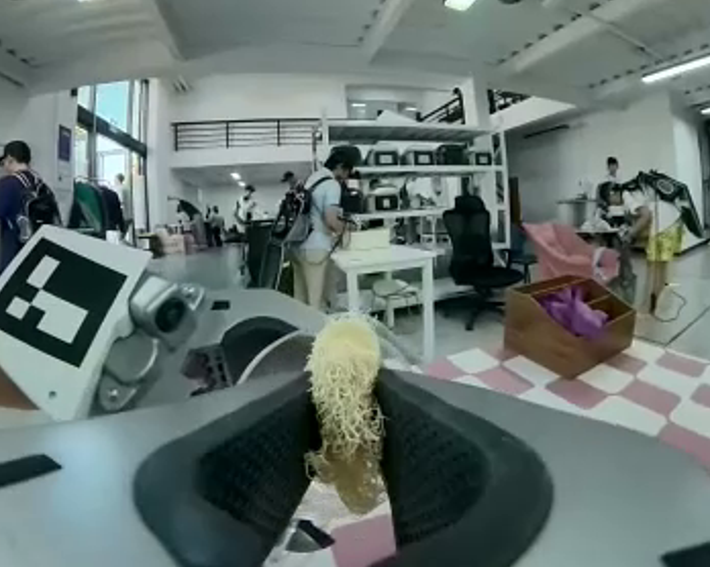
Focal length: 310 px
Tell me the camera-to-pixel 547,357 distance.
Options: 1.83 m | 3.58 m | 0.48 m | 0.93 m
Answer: 0.48 m
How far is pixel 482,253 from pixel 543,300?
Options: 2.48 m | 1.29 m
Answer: 2.48 m
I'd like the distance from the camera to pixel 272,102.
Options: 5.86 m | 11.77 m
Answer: 5.86 m
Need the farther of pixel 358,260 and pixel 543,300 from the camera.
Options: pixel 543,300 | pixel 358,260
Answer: pixel 358,260
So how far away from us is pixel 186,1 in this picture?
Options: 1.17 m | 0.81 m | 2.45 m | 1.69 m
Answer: 1.69 m
